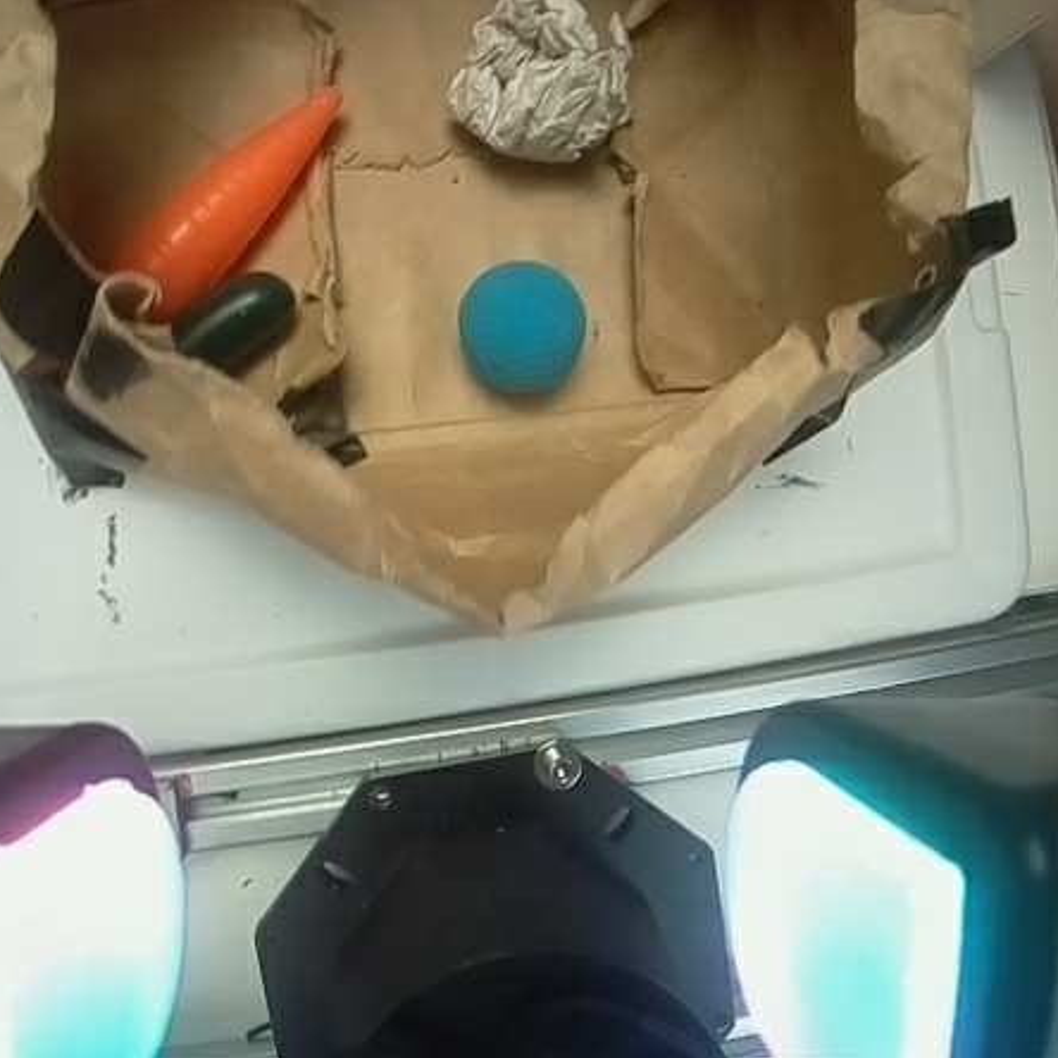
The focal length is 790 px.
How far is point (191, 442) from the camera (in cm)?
14.8
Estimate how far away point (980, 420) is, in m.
0.274
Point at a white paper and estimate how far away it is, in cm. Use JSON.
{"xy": [539, 70], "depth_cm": 23.4}
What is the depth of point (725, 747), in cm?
27.2
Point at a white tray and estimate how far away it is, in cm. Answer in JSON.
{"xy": [408, 632], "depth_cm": 26.8}
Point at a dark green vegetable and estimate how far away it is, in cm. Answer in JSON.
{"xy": [232, 320], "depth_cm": 24.6}
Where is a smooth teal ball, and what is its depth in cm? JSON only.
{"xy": [520, 330], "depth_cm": 24.1}
